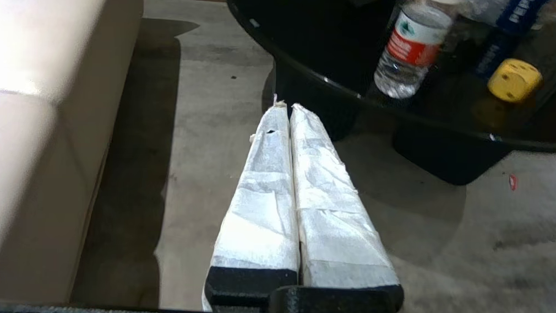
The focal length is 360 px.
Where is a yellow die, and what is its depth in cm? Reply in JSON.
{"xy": [516, 77], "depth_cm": 53.2}
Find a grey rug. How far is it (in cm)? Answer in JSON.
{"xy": [497, 248], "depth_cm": 87.2}
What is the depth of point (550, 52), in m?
0.707
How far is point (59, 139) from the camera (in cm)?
46.9
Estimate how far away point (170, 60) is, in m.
1.272
